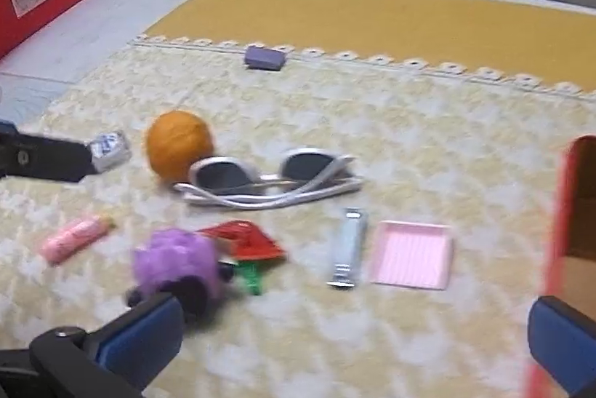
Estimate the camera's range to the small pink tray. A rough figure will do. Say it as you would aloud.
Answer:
Three hundred twenty-eight millimetres.
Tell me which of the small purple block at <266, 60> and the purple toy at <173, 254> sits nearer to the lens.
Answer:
The purple toy.
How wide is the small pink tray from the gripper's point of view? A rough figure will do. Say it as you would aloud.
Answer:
Forty-seven millimetres.
